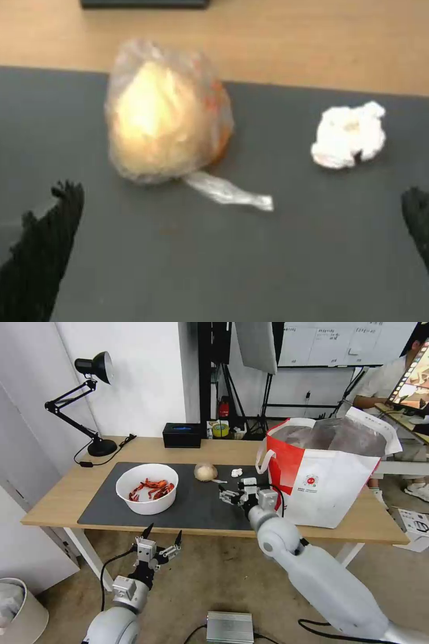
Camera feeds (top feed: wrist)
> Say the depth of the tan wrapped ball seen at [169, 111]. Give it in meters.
0.276 meters
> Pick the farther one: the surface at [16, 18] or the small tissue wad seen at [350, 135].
the surface at [16, 18]
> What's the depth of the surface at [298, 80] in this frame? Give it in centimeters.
38.7 centimeters
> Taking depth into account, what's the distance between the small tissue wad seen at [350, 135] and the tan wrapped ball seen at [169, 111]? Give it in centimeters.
13.6 centimeters
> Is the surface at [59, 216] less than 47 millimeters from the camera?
no
